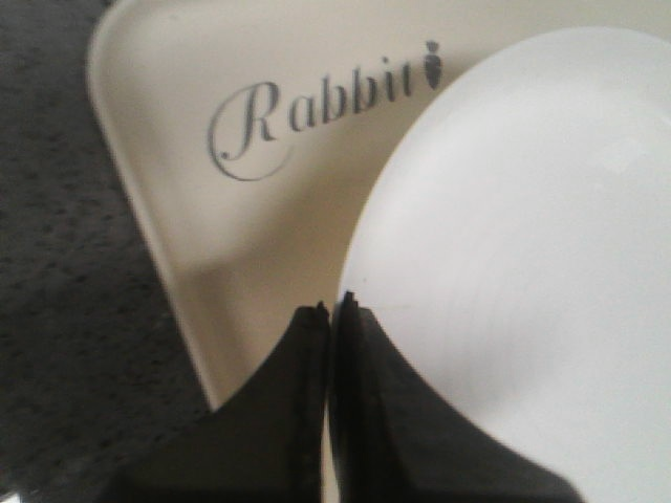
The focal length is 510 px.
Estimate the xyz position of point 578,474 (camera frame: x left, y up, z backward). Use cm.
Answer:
(-8.7, -8.8, -18.6)

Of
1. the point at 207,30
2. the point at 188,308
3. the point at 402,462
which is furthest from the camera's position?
the point at 207,30

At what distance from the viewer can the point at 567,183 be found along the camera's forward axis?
0.186m

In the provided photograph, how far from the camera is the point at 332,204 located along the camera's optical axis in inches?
7.23

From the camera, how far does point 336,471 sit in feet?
0.367

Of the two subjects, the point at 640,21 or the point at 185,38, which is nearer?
the point at 185,38

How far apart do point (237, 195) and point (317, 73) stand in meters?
0.055

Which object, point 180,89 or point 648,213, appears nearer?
point 180,89

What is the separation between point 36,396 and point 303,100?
4.93 inches

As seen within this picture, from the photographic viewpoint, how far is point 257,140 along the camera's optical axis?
178 mm

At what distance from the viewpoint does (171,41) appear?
172 millimetres

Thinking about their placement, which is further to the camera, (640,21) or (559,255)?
(640,21)

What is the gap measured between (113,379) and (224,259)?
0.048 metres

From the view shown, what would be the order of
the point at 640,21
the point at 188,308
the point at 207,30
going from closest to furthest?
the point at 188,308, the point at 207,30, the point at 640,21

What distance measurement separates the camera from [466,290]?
17.6 cm

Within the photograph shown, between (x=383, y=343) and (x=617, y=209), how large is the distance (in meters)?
0.130

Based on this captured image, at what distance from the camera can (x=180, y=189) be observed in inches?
6.55

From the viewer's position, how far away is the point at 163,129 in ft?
0.548

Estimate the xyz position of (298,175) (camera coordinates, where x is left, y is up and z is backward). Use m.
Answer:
(0.013, 0.019, -0.181)

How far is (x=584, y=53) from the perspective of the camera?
179 millimetres

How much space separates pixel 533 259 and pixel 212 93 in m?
0.125

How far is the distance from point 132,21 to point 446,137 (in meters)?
0.109

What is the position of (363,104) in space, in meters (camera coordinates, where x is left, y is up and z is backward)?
(-0.010, 0.047, -0.194)
